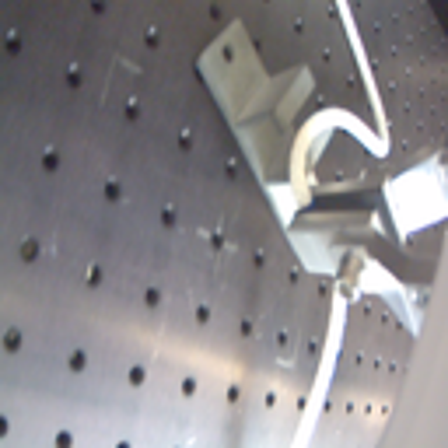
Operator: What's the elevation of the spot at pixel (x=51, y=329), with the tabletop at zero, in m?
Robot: 0.000 metres
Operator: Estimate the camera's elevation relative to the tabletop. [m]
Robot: 0.133 metres
